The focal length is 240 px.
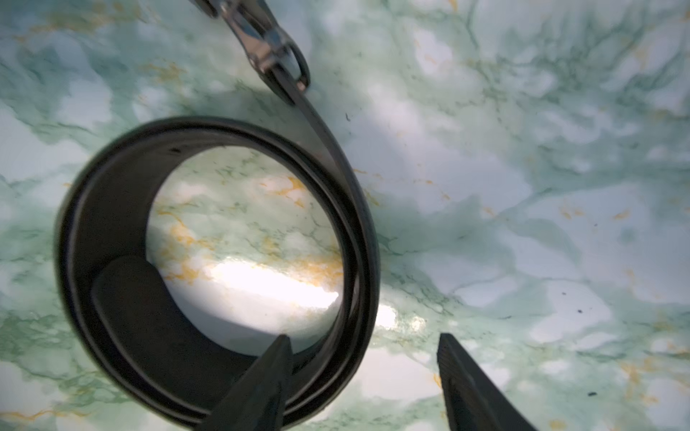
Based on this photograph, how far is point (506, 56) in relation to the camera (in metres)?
0.126

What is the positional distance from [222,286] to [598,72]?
23.4cm

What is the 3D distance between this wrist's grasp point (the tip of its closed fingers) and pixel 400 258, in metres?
0.056

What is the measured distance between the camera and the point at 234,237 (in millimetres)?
140

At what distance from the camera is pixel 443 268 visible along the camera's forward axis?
139 mm

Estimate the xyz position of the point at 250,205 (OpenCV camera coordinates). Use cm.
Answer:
(-6.1, -0.3, 13.8)

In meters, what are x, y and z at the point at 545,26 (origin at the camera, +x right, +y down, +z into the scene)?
(0.097, -0.089, 0.124)

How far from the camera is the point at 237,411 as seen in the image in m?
0.060

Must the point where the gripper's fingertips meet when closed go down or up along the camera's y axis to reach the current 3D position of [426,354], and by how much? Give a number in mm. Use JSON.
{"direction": "down", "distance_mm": 30}

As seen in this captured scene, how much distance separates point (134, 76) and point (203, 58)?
0.040m

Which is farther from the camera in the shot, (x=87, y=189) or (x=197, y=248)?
(x=197, y=248)

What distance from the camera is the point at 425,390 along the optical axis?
0.148 metres

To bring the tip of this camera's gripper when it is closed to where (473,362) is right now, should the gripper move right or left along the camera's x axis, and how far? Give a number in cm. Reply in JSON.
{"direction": "right", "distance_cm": 3.6}

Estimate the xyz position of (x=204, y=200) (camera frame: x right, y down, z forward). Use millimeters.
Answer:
(-88, -6, 138)

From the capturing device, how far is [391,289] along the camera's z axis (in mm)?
141

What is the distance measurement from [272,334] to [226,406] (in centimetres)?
9.1

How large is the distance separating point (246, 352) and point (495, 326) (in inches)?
5.91

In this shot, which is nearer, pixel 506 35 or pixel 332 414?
pixel 506 35

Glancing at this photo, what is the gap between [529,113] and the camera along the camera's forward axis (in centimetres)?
12.9

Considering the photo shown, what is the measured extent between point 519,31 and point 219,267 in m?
0.204

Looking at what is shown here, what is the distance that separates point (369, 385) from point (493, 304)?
0.087 m

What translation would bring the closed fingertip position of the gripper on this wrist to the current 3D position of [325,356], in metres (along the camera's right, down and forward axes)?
(-0.016, 0.016, 0.024)

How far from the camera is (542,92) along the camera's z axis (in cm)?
12.8

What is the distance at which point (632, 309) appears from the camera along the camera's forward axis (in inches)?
5.46
